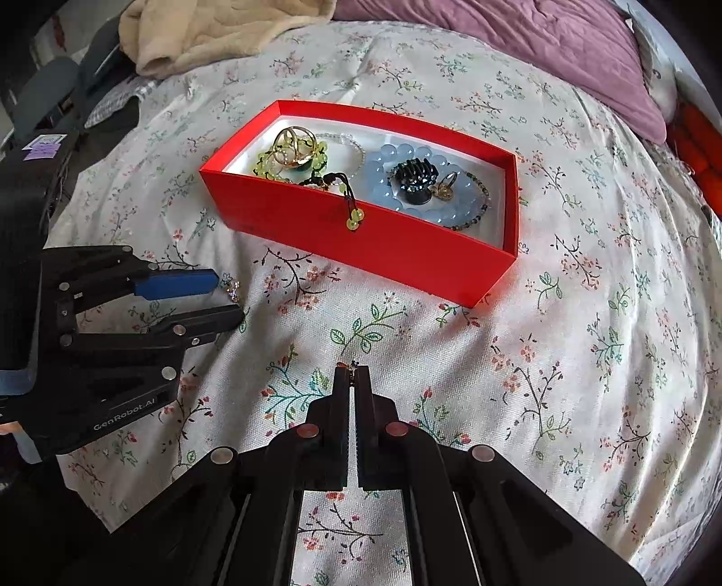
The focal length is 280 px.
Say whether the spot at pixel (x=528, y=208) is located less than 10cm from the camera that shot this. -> no
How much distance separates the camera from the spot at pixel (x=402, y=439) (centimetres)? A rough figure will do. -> 7cm
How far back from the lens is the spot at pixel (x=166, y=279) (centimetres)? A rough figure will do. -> 14cm
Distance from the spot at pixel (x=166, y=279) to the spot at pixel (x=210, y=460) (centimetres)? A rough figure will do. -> 12cm
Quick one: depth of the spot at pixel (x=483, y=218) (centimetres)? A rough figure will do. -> 14cm
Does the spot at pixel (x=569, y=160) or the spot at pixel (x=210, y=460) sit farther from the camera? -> the spot at pixel (x=569, y=160)
